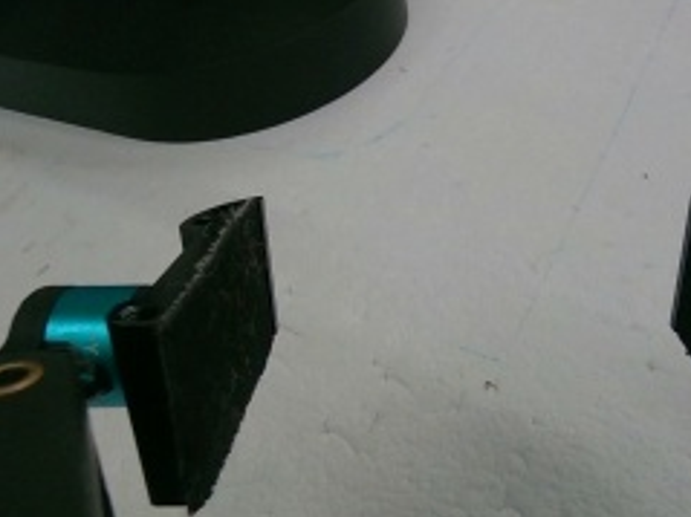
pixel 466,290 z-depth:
0.170 meters
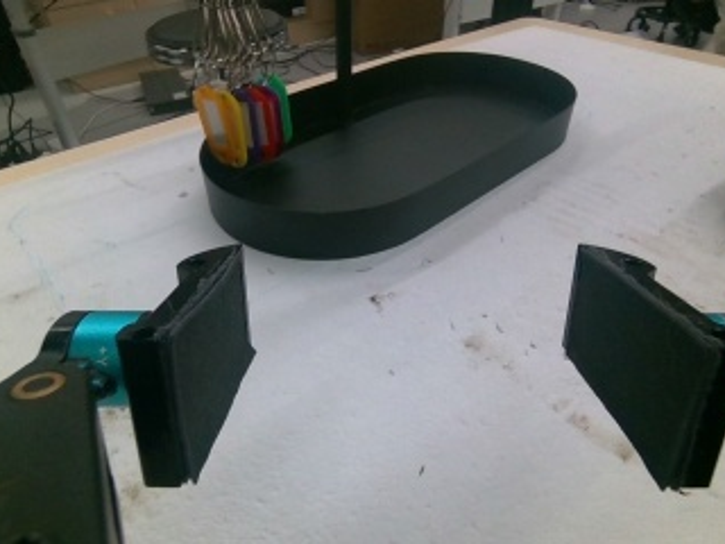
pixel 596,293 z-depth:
0.096 meters
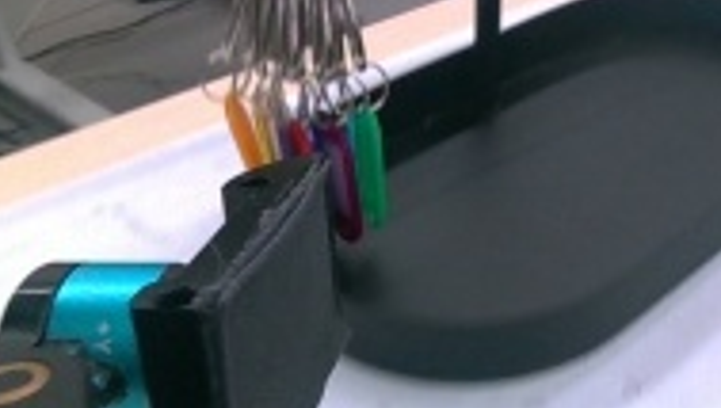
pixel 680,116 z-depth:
0.384 meters
